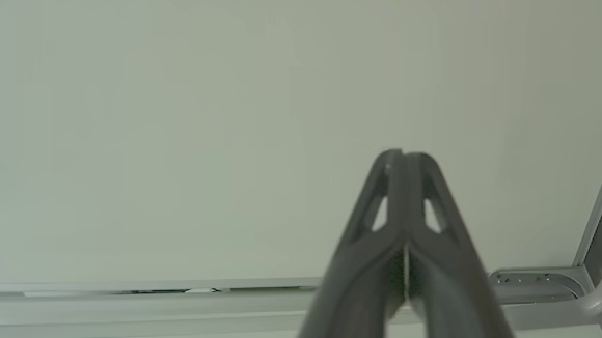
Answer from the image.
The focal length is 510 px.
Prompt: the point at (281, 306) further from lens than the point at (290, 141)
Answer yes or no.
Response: yes

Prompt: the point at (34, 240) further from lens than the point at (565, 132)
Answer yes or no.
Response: yes

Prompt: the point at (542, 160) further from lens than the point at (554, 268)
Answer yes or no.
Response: no

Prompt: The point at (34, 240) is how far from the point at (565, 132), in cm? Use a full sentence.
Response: A straight line from the point at (565, 132) to the point at (34, 240) would be 83.3 cm long.

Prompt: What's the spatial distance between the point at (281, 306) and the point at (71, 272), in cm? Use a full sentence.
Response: Going straight from the point at (281, 306) to the point at (71, 272) covers 36.1 cm.

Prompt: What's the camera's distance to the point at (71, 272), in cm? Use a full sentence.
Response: The distance between the lens and the point at (71, 272) is 93.6 cm.

